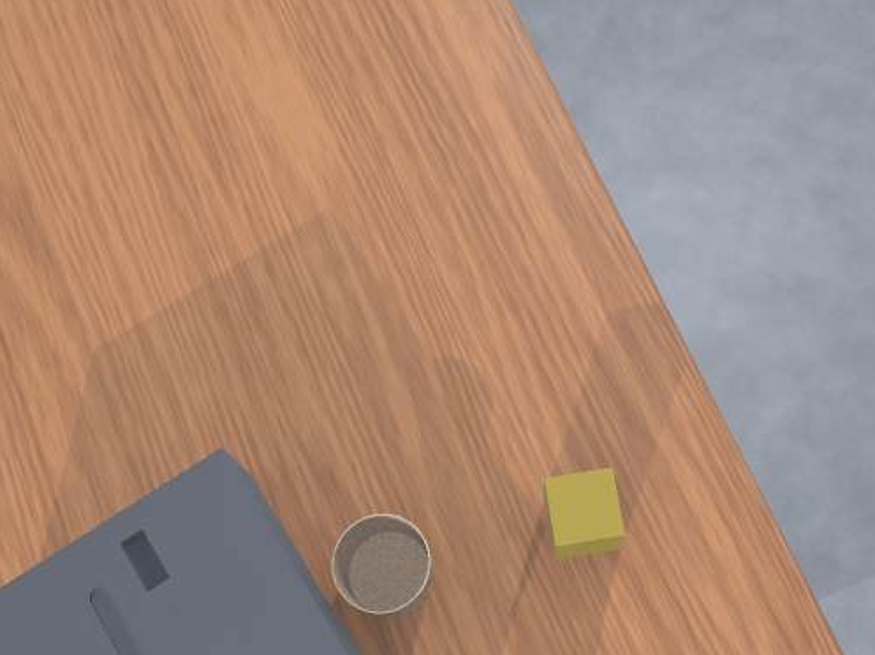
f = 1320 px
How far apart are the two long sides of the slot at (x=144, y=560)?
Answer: about 1.3 cm
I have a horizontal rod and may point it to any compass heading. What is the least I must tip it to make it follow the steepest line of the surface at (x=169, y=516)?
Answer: about 0 degrees
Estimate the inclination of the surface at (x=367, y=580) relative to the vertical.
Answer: about 90 degrees
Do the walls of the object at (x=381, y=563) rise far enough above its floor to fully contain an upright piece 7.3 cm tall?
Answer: no
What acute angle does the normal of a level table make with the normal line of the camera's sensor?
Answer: about 18 degrees
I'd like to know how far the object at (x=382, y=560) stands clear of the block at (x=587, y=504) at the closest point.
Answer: about 6.7 cm
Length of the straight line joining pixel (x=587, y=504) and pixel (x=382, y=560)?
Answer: about 12.5 cm
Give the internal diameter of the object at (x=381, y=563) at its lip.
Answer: about 5.1 cm
